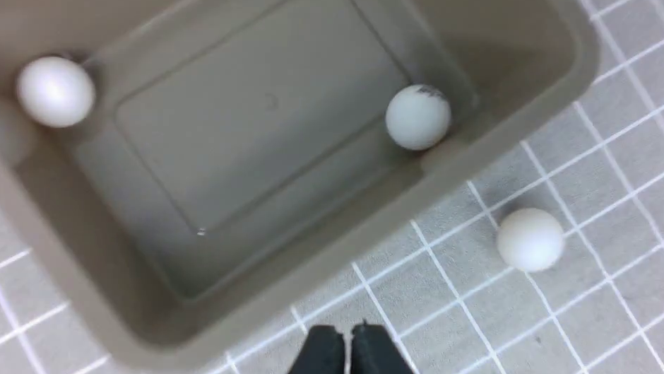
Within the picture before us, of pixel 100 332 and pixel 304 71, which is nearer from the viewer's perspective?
pixel 100 332

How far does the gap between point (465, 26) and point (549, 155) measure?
0.10m

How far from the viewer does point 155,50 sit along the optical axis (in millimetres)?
412

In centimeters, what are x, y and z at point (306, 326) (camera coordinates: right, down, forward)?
(-1.5, 8.6, 38.9)

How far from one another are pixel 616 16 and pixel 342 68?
208 mm

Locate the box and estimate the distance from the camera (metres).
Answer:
(24, 205), 0.296 metres

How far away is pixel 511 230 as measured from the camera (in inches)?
15.52

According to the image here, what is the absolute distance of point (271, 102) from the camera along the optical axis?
41.7 centimetres

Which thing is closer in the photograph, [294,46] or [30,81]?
[30,81]

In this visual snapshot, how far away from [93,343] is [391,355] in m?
0.32

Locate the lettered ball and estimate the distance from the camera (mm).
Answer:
[418, 116], 401 mm

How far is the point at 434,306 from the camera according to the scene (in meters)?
0.41

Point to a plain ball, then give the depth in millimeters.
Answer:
[55, 91], 363 millimeters

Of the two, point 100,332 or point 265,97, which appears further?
point 265,97

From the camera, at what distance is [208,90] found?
41.2 cm

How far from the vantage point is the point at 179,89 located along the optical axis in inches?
16.14

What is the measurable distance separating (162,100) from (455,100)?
193 millimetres

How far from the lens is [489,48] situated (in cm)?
42.1

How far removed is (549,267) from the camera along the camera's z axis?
1.388ft

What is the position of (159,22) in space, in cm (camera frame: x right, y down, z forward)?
(-11.0, -10.5, 41.4)
